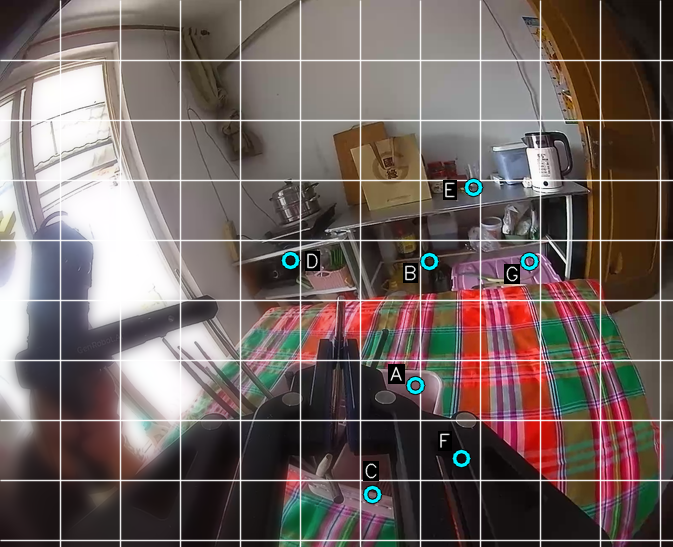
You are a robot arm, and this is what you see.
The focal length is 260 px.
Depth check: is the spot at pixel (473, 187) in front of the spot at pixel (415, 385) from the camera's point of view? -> no
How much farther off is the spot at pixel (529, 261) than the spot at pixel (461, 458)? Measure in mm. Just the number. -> 985
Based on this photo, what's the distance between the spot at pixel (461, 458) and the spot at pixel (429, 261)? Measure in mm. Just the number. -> 1509
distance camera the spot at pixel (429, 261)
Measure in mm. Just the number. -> 1456
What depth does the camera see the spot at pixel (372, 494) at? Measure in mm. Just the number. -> 135
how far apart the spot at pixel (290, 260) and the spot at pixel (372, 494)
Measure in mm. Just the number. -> 1429
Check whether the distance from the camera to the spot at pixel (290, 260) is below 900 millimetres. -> no
